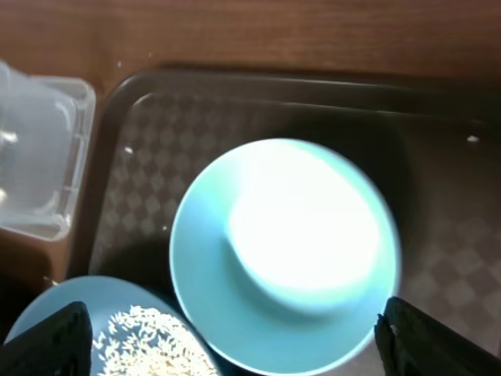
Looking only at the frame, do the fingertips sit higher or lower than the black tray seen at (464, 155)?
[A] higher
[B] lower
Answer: [B]
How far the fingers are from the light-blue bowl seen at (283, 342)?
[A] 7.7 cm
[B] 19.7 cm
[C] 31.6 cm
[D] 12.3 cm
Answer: [D]
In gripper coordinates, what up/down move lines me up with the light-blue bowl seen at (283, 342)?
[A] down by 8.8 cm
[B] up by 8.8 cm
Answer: [A]
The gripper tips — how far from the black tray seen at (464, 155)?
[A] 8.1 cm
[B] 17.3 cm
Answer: [B]
